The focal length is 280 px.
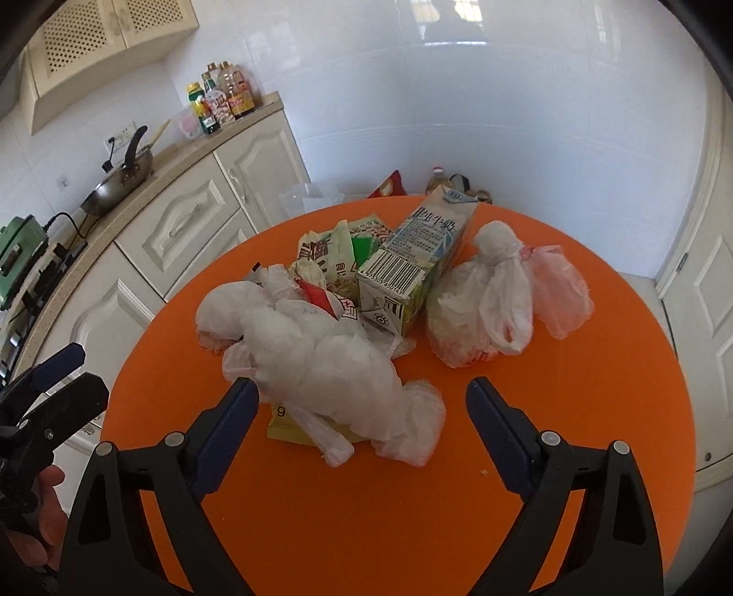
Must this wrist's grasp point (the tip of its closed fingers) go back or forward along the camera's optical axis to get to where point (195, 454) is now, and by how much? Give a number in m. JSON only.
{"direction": "back", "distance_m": 0.067}

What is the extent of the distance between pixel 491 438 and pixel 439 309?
0.298 ft

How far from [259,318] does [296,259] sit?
0.583 ft

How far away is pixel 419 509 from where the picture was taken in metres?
0.123

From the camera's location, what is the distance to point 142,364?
0.248 meters

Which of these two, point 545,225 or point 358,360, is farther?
point 545,225

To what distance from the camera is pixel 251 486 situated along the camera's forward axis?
5.87 inches

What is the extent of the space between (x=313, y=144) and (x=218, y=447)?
1.215 meters

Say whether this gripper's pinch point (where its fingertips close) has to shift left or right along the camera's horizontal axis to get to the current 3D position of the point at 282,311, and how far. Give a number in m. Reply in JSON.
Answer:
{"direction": "left", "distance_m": 0.037}

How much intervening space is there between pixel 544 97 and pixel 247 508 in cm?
113.9

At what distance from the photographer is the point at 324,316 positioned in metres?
0.136

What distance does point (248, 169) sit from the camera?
0.867 m

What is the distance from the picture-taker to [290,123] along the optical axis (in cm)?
98.5

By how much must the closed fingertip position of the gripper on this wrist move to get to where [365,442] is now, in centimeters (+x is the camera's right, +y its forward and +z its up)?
(0.3, 2.8, -4.9)

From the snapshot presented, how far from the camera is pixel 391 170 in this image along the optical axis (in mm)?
1044

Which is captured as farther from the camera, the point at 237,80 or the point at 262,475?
the point at 237,80

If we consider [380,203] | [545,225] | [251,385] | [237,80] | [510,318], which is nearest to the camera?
[251,385]

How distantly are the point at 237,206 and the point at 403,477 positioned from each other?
0.947 meters

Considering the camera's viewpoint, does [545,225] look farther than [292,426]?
Yes

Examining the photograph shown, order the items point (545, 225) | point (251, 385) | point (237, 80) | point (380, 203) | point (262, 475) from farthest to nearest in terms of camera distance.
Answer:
1. point (237, 80)
2. point (380, 203)
3. point (545, 225)
4. point (262, 475)
5. point (251, 385)

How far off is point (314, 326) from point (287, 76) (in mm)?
1147

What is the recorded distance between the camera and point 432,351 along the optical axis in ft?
0.611

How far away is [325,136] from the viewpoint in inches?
39.46

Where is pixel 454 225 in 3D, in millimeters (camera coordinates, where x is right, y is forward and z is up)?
(69, 191, 56)

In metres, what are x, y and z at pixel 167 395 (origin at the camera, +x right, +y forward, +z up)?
(-0.183, 0.214, -0.089)

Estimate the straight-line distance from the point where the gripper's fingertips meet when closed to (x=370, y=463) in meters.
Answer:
0.062

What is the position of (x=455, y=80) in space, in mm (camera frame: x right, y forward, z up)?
(314, 670, 725)
